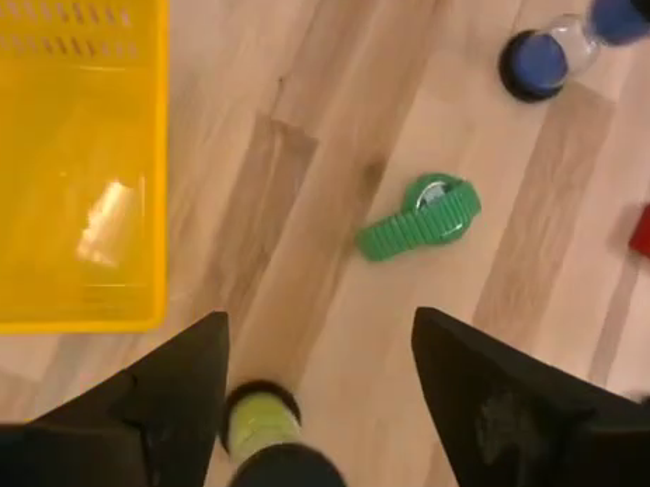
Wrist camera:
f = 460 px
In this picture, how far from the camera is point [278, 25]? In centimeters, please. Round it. Roughly 27 cm.
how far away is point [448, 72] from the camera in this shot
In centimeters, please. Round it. Roughly 29 cm.
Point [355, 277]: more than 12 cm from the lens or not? Yep.
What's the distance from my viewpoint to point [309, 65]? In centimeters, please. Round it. Roughly 27 cm.
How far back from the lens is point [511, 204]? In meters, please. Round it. Roughly 0.30 m.
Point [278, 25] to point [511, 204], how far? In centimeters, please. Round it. Roughly 18 cm.
